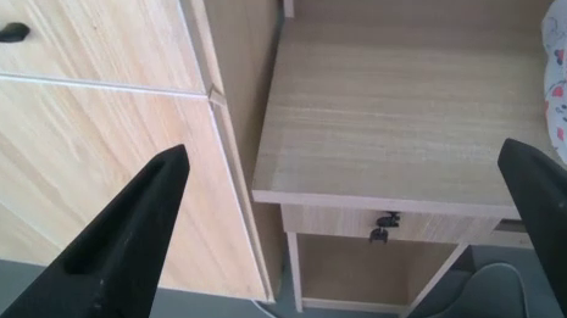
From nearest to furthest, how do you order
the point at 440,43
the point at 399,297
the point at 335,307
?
1. the point at 440,43
2. the point at 399,297
3. the point at 335,307

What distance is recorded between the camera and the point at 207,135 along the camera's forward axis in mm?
476

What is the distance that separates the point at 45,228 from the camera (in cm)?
82.5

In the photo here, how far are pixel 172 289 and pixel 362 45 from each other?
77.3 cm

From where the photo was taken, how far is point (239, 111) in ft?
1.638

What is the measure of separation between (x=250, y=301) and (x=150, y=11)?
91.8 centimetres

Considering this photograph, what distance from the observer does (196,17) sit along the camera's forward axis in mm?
363

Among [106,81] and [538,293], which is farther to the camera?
[538,293]

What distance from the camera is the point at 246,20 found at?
1.596 feet

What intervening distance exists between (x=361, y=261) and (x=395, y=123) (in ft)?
1.938

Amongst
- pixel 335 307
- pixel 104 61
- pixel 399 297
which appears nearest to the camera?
pixel 104 61

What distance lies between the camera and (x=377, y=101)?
21.74 inches

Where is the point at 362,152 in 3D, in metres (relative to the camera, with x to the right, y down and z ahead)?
(0.099, -0.007, 0.503)

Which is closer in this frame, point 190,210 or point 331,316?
point 190,210

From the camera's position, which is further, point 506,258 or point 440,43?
point 506,258

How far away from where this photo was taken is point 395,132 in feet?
1.708

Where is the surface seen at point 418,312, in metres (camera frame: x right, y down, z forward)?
(0.364, 0.414, 1.061)

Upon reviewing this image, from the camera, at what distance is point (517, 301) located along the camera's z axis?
1.063 meters

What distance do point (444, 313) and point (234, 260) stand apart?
626 millimetres

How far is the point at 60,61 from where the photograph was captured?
41.4 cm

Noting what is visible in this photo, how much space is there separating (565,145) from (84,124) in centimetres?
56.9

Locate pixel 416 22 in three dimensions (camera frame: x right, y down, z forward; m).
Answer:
(0.215, -0.220, 0.653)

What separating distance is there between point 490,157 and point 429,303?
0.715 meters
